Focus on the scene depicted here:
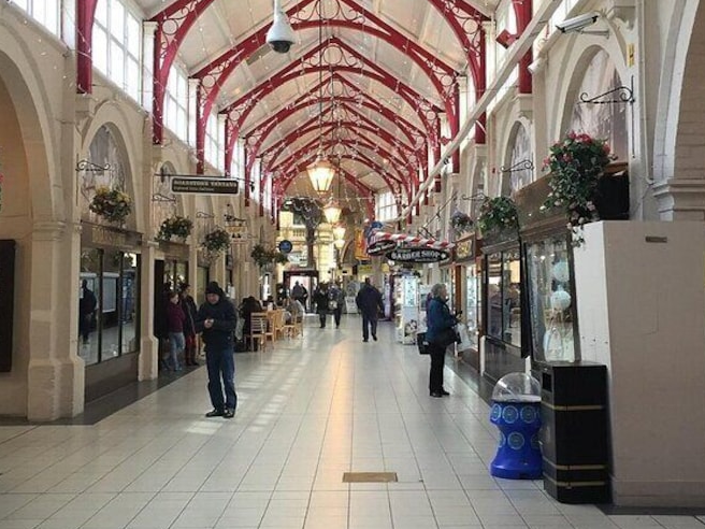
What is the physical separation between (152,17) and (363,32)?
726 cm

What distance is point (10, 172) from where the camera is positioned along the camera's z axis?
30.2 feet

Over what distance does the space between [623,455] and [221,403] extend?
497 centimetres

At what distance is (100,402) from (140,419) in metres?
1.64

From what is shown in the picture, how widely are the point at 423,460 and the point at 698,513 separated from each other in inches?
90.4

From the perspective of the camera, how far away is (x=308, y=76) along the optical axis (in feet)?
81.2

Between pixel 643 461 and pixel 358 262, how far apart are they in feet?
127

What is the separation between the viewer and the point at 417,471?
249 inches

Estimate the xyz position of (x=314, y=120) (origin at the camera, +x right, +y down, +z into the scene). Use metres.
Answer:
(-1.44, -5.42, 29.59)

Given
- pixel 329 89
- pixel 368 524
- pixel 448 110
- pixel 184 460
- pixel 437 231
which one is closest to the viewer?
pixel 368 524

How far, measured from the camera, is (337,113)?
29430 mm

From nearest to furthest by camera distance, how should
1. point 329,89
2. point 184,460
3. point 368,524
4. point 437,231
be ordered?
point 368,524, point 184,460, point 437,231, point 329,89

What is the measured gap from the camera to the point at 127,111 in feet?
38.9

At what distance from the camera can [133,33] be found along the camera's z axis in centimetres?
1290

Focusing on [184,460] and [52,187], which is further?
[52,187]

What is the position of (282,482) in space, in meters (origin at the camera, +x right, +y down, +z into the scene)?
(-0.53, 1.66, 6.01)

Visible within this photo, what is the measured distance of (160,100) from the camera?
43.7 ft

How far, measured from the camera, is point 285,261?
99.1ft

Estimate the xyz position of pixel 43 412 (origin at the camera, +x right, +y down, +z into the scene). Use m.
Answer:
(-3.44, 1.64, 8.84)

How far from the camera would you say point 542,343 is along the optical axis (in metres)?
8.48

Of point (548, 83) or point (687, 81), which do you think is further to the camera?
point (548, 83)

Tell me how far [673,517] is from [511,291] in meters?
5.86
